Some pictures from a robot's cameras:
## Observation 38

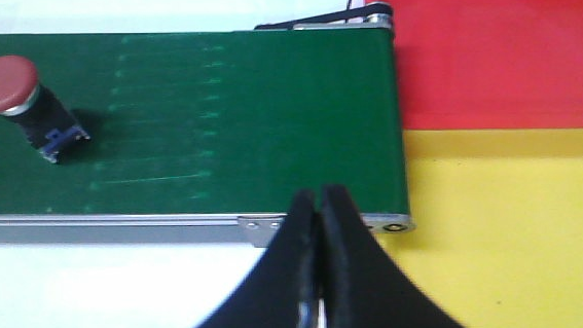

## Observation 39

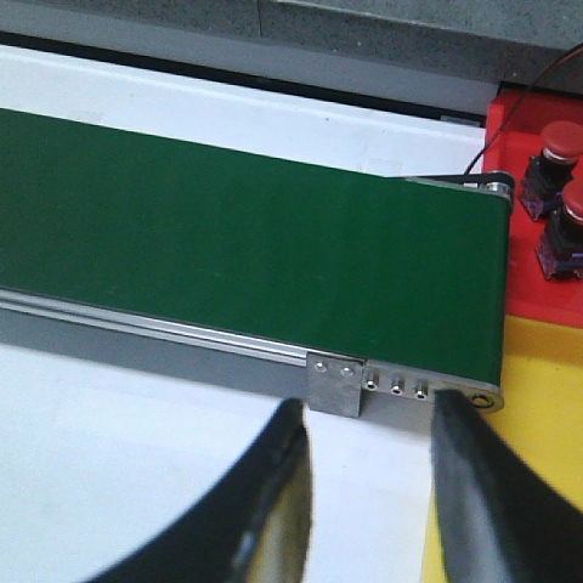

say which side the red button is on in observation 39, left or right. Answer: right
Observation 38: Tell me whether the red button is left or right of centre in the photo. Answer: left
